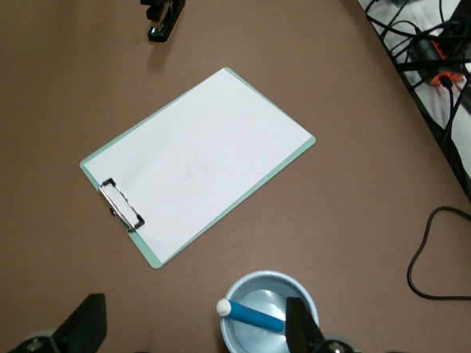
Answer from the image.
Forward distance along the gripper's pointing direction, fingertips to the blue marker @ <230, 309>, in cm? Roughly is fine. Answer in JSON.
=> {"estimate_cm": 10}
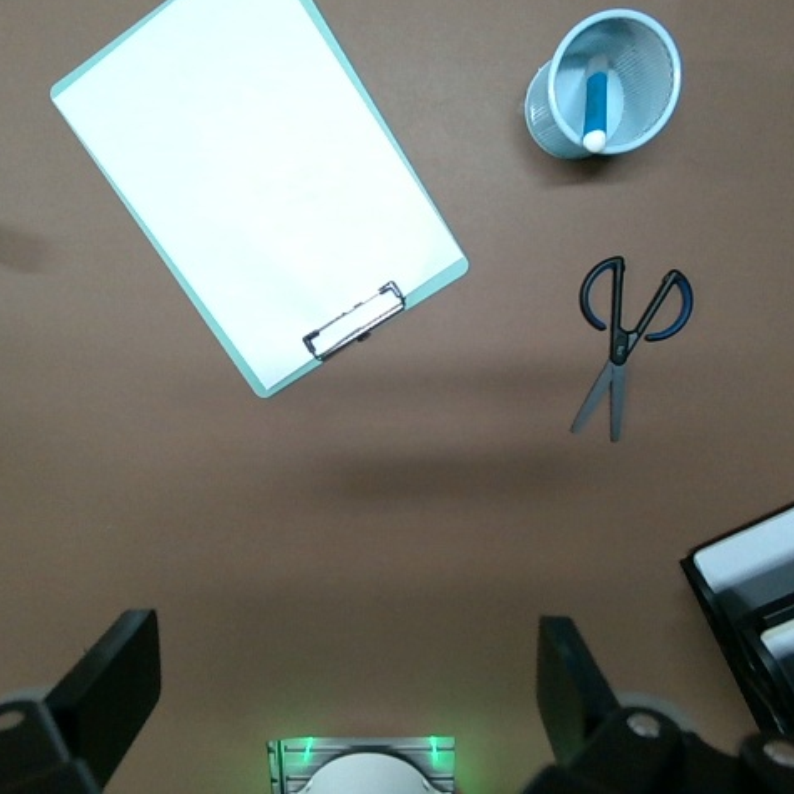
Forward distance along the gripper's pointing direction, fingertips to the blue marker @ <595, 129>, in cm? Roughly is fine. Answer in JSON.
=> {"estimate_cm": 29}
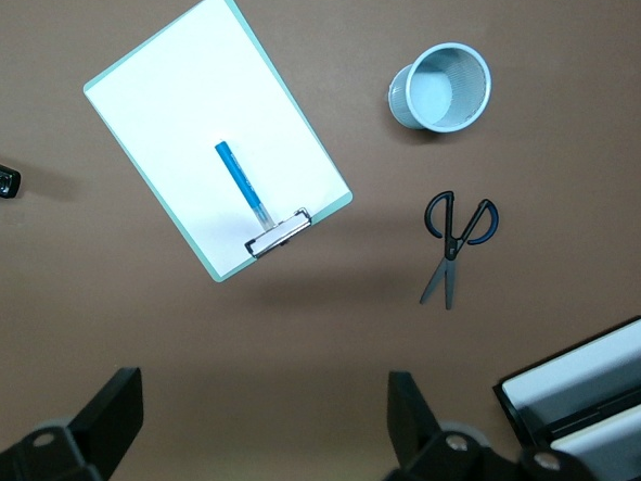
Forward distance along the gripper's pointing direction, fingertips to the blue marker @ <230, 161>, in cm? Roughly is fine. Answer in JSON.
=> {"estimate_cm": 39}
